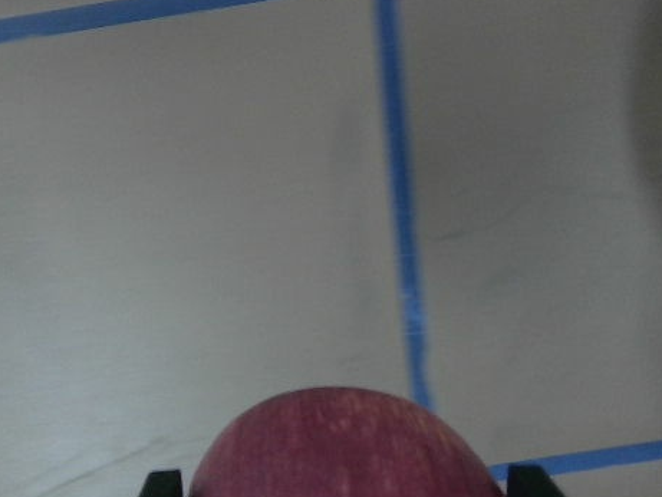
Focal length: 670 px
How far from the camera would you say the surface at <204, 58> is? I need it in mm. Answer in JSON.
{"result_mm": 288}

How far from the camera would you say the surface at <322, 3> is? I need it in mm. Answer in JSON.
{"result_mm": 287}

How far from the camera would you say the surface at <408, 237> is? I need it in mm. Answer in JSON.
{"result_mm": 305}

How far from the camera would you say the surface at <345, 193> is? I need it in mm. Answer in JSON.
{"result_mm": 301}

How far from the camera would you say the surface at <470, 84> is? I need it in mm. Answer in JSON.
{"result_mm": 296}

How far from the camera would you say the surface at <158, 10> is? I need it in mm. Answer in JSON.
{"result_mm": 284}

